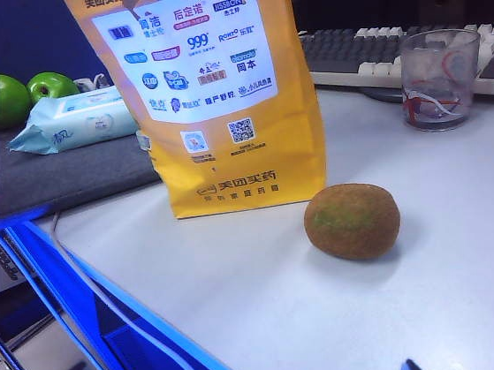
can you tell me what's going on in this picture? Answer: a brown fuzzy fruit sits on a white table beside a yellow paper bag covered in logos, with a clear glass, a keyboard, a pack of wipes and some green fruit further back.
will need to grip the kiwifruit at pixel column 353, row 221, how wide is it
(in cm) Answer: 7.1 centimeters
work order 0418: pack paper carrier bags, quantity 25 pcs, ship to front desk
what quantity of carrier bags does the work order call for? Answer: it calls for 25 pcs.
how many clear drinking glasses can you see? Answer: just one
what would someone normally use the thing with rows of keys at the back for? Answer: it's for typing on a computer.
